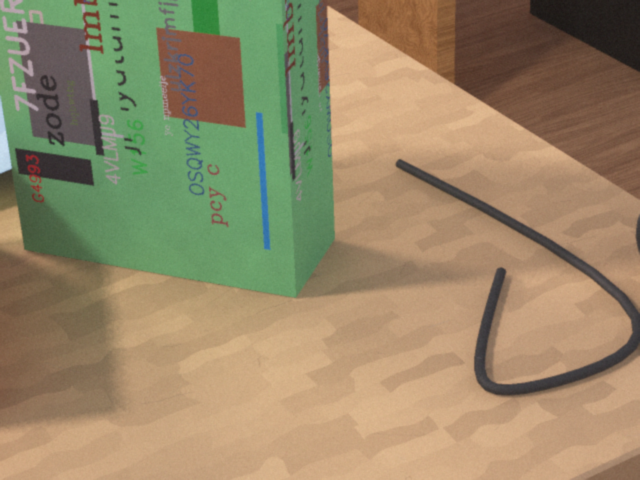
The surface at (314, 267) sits 84.0 centimetres from the camera.
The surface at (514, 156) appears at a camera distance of 94.0 centimetres.
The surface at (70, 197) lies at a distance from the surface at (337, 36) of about 31.6 centimetres.
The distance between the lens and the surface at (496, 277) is 82.0 centimetres.
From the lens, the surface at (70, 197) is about 83.7 centimetres away.
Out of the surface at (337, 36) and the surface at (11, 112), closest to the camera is the surface at (11, 112).
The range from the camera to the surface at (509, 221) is 86.8 centimetres.
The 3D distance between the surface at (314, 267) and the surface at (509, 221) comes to 11.3 centimetres.
